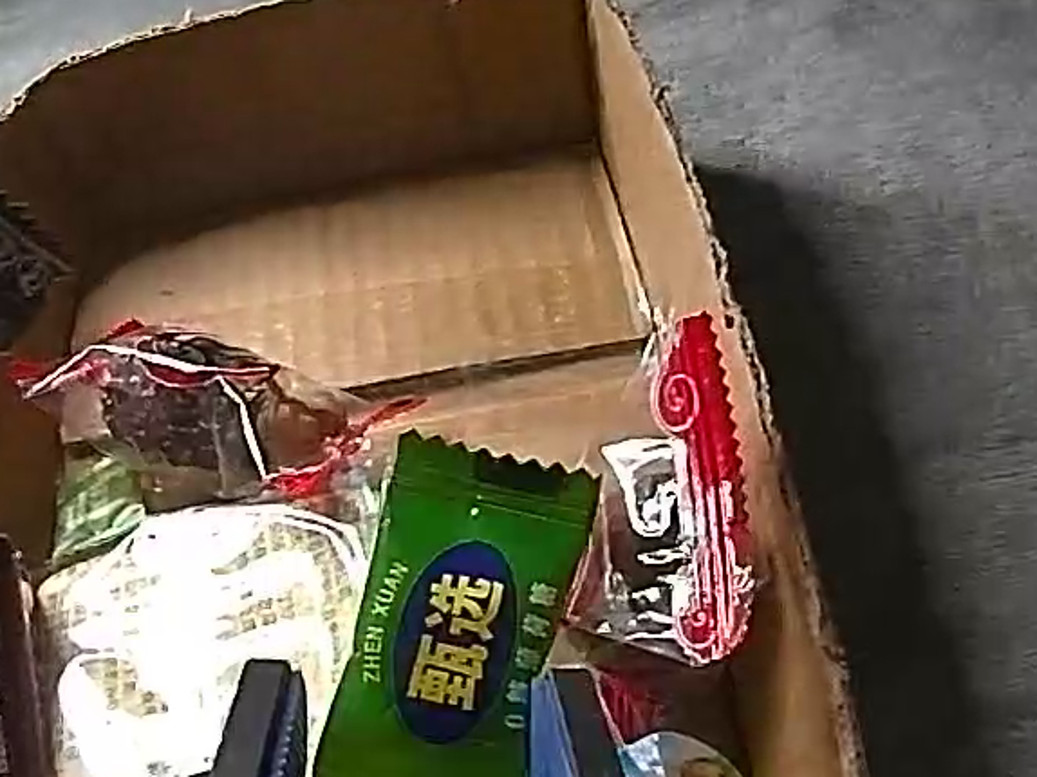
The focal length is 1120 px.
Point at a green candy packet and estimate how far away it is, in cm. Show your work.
Pixel: (421, 754)
Edges: (356, 625), (539, 669)
Apparent span = √((539 − 356)² + (669 − 625)²) = 188 px
Actual span ≈ 2.1 cm
Distance from the camera = focal length × actual span / apparent span = 1120 × 2.1 / 188 = 12.5 cm
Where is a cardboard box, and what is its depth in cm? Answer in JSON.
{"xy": [432, 183], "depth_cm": 30.9}
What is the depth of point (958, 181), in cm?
28.1
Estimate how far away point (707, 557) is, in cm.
15.9
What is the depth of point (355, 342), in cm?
28.2
